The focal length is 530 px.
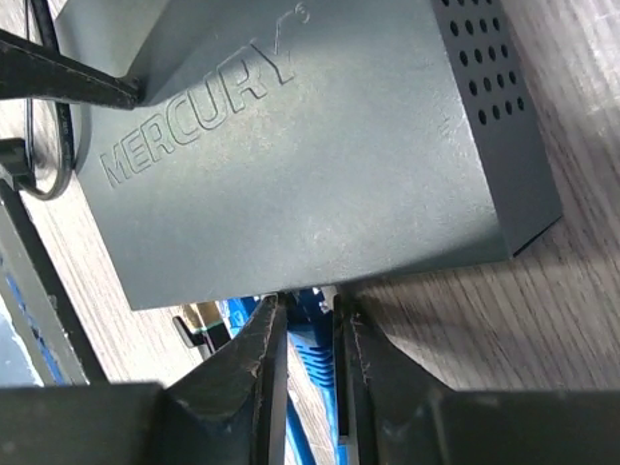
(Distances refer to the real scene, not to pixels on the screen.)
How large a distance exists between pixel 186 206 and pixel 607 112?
10.6 cm

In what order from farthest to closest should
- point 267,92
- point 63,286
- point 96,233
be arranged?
1. point 63,286
2. point 96,233
3. point 267,92

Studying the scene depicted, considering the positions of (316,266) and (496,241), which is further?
(316,266)

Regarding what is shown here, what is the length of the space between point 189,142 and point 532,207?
86mm

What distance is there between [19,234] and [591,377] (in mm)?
361

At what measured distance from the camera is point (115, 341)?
0.297m

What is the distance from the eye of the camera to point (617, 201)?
9.3 cm

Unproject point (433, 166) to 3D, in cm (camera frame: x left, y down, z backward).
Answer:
(-2.1, -1.1, -8.8)

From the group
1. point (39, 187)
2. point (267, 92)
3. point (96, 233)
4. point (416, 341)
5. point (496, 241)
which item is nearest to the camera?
point (496, 241)

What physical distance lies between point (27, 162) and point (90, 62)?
141mm

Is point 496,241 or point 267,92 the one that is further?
point 267,92

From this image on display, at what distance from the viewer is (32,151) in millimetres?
277

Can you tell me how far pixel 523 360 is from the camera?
4.59 inches

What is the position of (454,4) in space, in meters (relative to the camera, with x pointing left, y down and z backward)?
(-0.023, -0.037, -0.084)

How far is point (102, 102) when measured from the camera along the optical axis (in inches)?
5.23

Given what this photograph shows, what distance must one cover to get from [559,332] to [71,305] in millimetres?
327

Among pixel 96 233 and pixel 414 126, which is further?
pixel 96 233

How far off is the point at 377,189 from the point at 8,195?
0.337 metres

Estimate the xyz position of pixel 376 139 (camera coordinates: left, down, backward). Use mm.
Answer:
(-12, -17, -95)

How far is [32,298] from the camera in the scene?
1.257 feet

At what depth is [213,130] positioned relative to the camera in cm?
12.9

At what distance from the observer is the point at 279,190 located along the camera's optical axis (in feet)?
0.388

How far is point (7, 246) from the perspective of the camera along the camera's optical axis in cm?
38.2
